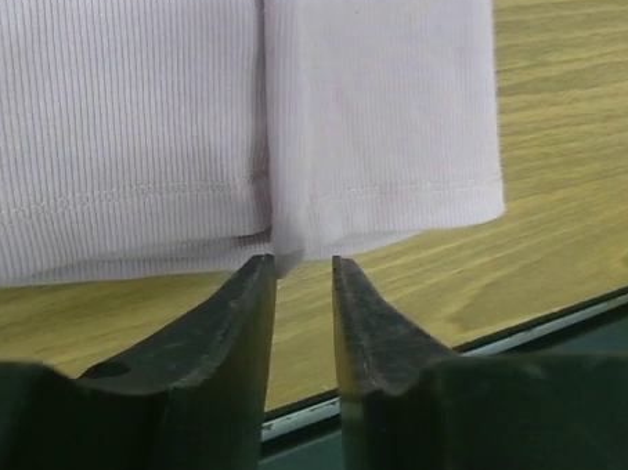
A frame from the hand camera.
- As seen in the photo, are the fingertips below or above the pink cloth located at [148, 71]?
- Below.
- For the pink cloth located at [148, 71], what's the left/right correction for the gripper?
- Left: 1.6 in.
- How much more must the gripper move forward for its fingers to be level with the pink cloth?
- 1.5 in.
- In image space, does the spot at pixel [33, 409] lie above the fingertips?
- No.
